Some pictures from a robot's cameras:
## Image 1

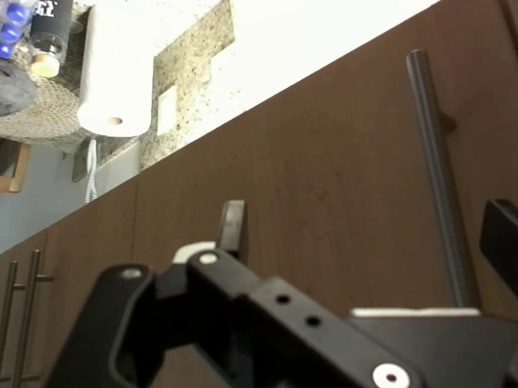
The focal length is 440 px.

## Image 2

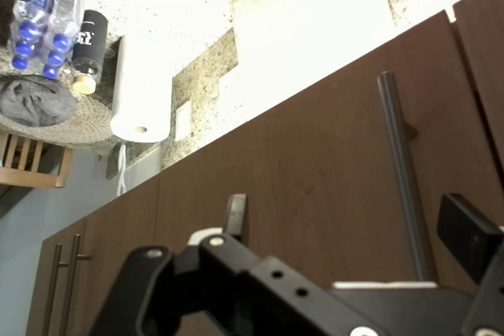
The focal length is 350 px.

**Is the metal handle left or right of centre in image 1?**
right

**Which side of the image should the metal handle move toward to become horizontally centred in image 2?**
left

